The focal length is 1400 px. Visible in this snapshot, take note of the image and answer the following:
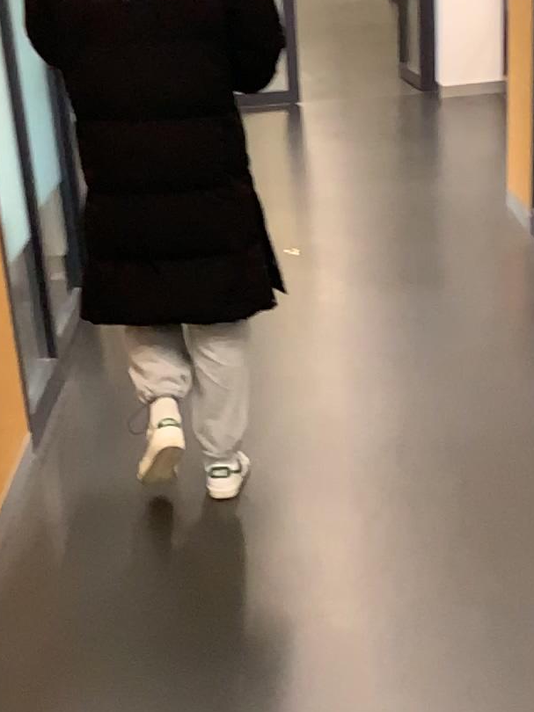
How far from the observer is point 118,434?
163 inches

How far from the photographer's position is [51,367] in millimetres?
4712

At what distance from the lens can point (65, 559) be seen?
336cm

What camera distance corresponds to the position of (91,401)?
4.43 metres

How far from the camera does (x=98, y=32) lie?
3.25 m

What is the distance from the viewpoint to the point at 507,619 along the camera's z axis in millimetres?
2939

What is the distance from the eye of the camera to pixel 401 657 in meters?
2.82

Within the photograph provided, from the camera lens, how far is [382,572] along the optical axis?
3182 millimetres

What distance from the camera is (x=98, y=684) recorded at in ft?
9.21
